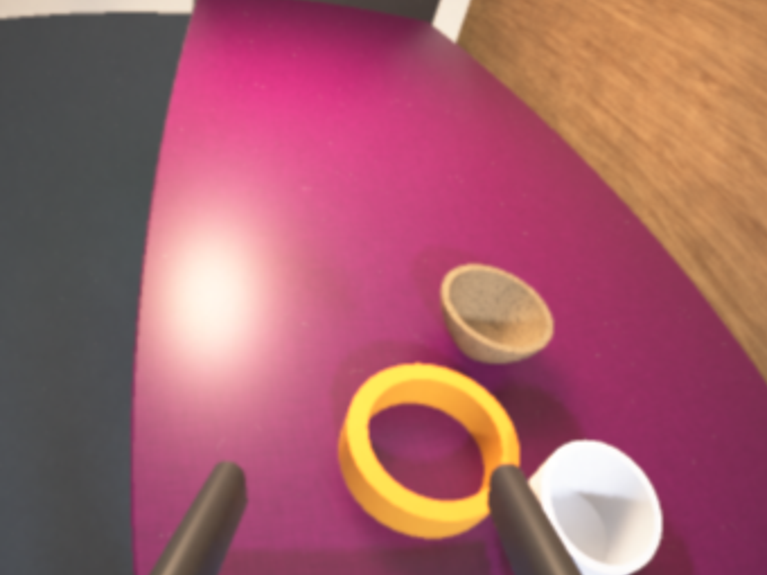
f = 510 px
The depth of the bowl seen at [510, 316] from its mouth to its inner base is 3 centimeters.
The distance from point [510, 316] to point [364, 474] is 18 centimeters.
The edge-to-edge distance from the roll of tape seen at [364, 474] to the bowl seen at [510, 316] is 2 centimeters.
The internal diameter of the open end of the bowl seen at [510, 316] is 7 centimeters.
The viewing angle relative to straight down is 50°.
